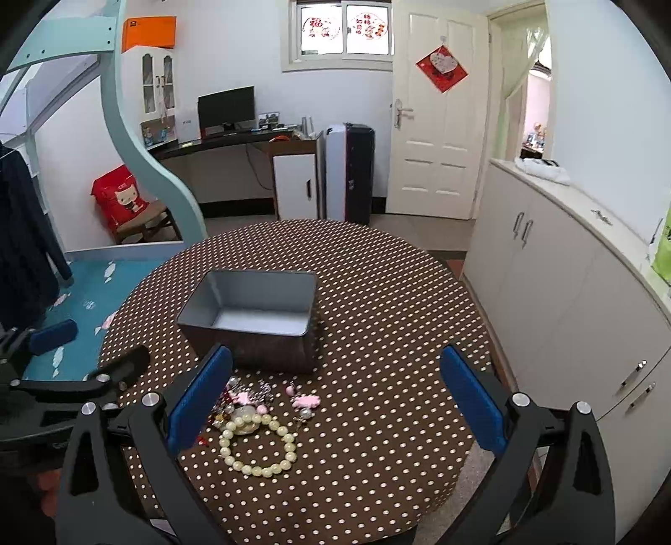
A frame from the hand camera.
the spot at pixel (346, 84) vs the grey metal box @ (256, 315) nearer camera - the grey metal box @ (256, 315)
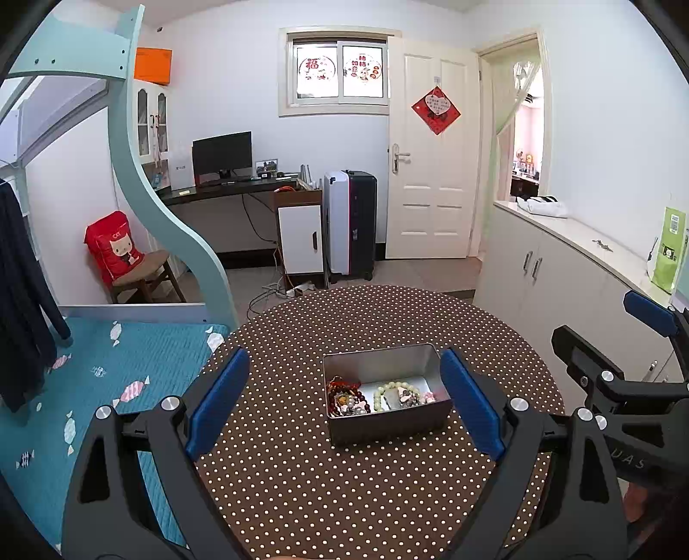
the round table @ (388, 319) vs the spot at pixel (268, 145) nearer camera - the round table @ (388, 319)
